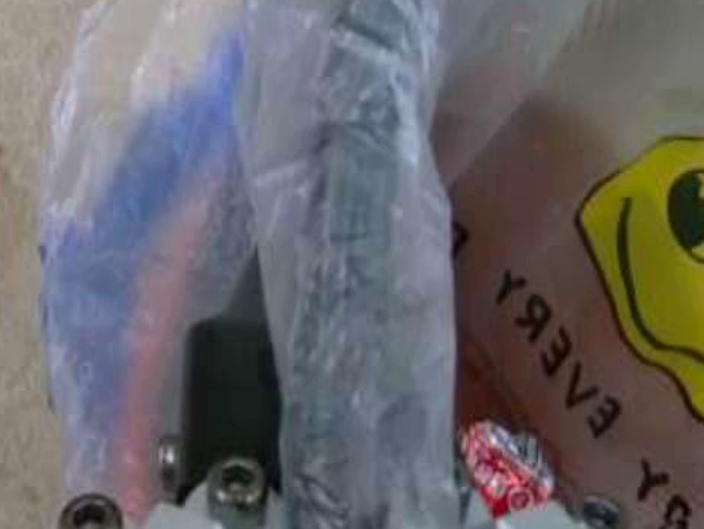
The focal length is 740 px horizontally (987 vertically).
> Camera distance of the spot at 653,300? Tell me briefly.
Close to 0.226m.
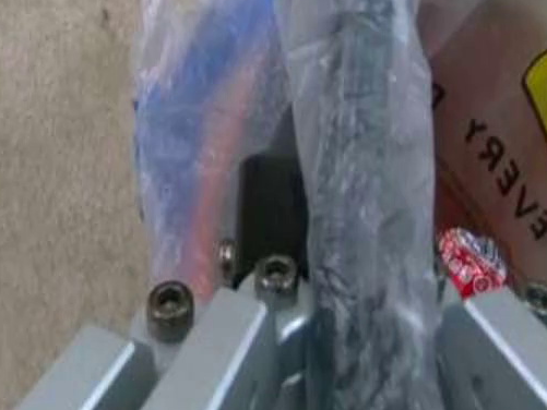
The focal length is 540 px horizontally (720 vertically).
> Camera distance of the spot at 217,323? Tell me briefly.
Close to 0.088m.
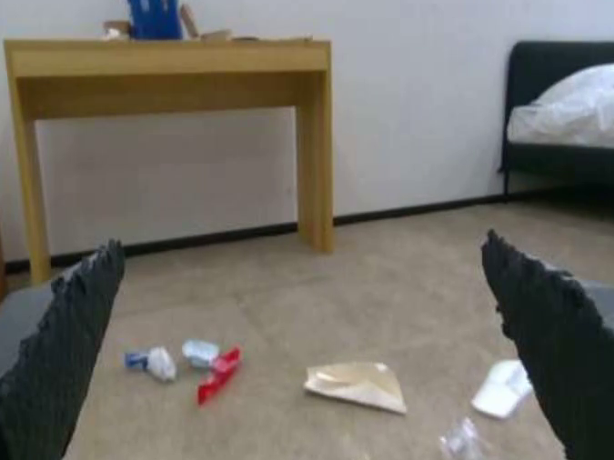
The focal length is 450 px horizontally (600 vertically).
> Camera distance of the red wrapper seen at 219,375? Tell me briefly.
Close to 1.178m.
